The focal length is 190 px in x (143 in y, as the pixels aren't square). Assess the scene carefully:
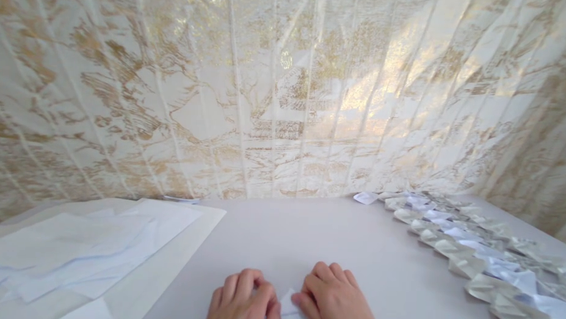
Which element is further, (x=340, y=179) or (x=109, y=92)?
(x=340, y=179)

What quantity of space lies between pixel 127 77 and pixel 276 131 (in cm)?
28.0

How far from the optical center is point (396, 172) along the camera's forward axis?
0.528 m

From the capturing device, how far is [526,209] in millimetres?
621

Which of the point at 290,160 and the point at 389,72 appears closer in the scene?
the point at 389,72

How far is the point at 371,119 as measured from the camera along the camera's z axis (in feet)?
1.297

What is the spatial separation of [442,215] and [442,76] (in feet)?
1.525

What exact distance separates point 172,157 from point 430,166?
675mm

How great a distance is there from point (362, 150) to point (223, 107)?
339 millimetres

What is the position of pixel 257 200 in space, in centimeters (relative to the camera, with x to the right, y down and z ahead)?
(-6.3, 14.5, 56.6)

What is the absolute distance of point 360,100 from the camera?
0.360 meters

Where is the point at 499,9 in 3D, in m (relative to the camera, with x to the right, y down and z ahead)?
(0.395, -0.363, 0.261)

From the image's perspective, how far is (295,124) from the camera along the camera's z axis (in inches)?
15.43

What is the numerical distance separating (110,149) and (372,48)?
57.2cm

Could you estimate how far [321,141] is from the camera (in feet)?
1.400

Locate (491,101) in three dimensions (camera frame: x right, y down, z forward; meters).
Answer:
(0.537, -0.197, 0.407)

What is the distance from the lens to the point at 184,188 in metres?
0.523

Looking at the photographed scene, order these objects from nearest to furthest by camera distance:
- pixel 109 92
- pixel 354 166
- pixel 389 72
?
pixel 389 72 < pixel 109 92 < pixel 354 166

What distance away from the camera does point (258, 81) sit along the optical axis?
1.113 ft

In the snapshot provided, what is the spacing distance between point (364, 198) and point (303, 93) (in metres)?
0.419

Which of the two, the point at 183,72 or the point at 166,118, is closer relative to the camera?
the point at 183,72

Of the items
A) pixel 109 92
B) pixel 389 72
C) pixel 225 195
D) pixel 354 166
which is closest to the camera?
pixel 389 72

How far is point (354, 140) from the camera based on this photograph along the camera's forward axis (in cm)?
43.3
